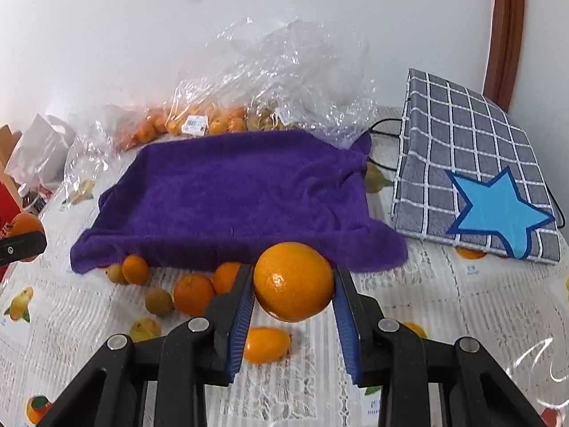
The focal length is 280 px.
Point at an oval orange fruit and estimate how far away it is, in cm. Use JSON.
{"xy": [293, 285], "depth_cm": 10.1}
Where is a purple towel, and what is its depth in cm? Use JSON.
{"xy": [202, 203], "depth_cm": 34.5}
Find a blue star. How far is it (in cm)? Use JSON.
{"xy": [496, 209], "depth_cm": 26.9}
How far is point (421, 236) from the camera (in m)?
0.268
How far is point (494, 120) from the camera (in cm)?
35.3
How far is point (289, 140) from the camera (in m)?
0.404
